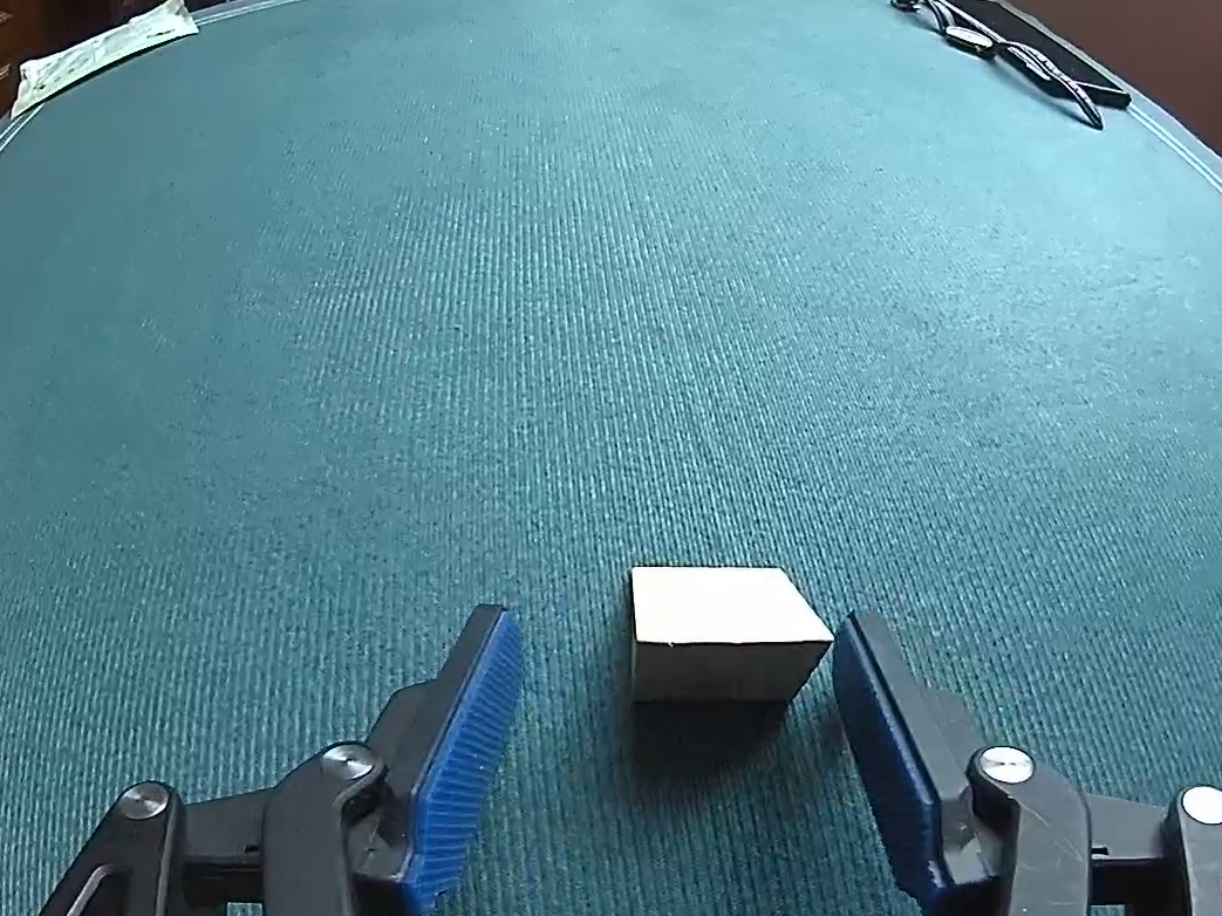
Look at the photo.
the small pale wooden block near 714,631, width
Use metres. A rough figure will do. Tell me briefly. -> The width of the small pale wooden block near 714,631 is 0.03 metres.
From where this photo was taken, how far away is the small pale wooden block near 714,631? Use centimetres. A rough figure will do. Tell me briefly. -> The z-distance from the camera to the small pale wooden block near 714,631 is 11 centimetres.
